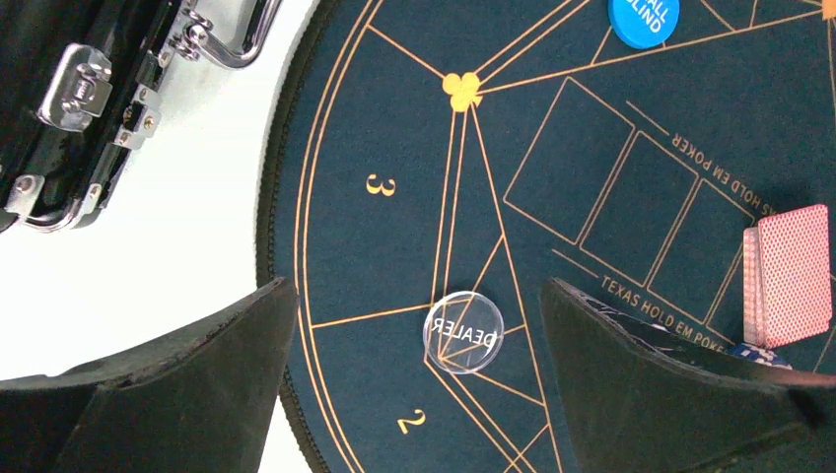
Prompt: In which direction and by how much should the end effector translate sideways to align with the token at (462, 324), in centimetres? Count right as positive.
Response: 2.8

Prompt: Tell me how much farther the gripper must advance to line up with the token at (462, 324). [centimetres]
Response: 4.1

